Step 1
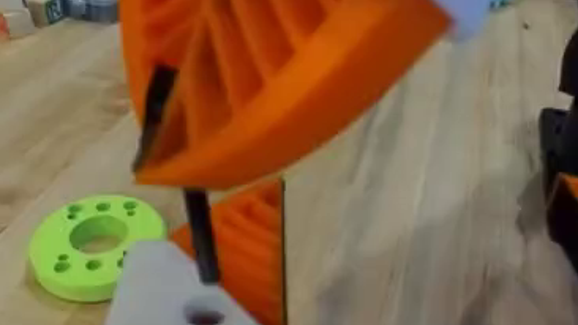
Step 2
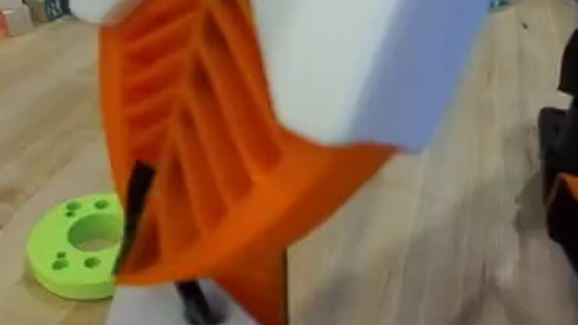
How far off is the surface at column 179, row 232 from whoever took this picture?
13 cm
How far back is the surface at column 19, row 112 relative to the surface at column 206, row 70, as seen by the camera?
41 cm
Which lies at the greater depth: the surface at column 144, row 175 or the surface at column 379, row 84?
the surface at column 144, row 175
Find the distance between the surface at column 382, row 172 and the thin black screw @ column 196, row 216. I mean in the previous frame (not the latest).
39 cm
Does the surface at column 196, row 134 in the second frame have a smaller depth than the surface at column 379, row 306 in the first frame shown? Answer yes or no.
yes
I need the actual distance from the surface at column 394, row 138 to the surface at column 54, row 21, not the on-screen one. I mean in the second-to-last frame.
45 cm
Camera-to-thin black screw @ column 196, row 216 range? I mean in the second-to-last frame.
11 cm
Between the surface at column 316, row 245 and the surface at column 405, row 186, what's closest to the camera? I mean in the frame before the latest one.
the surface at column 316, row 245
